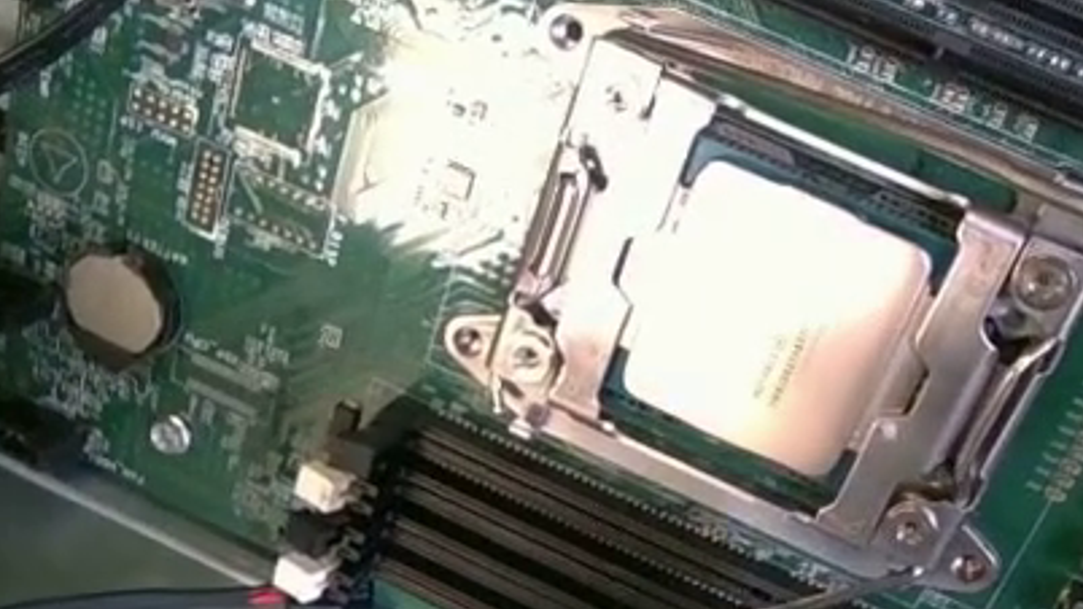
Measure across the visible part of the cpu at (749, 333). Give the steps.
Actual size: about 4.1 cm
Edge pixels: (702, 428), (817, 199)
Size in pixels = sqrt((817 - 702)^2 + (428 - 199)^2) = 256 px
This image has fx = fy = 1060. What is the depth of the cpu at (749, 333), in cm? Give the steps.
Depth = focal length * actual size / size in pixels = 1060 * 4.1 / 256 = 17.0 cm
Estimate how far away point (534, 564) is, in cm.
19.5
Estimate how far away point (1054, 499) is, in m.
0.171
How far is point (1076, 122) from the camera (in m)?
0.148
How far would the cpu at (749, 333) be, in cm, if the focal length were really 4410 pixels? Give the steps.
Depth = focal length * actual size / size in pixels = 4410 * 4.1 / 256 = 70.6 cm
